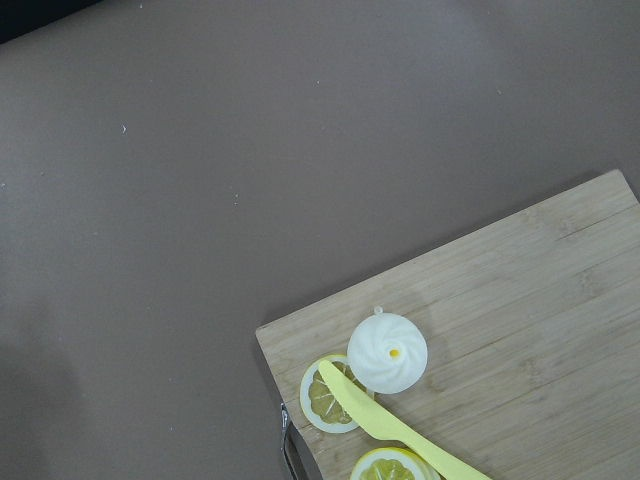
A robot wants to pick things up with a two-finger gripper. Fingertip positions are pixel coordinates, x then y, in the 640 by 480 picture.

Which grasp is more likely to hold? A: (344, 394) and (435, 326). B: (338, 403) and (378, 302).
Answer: A

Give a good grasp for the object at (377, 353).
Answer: [[368, 405], [401, 301]]

